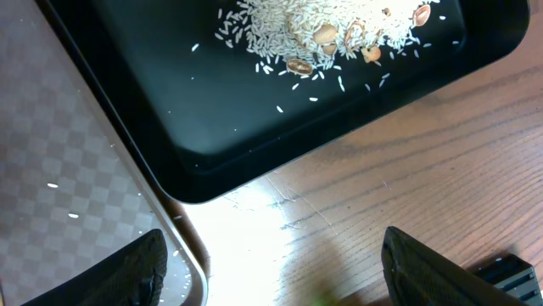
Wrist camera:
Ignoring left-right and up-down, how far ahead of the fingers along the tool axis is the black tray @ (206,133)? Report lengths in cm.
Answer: 13.0
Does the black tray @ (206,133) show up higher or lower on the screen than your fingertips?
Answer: higher
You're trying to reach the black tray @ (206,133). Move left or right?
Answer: left
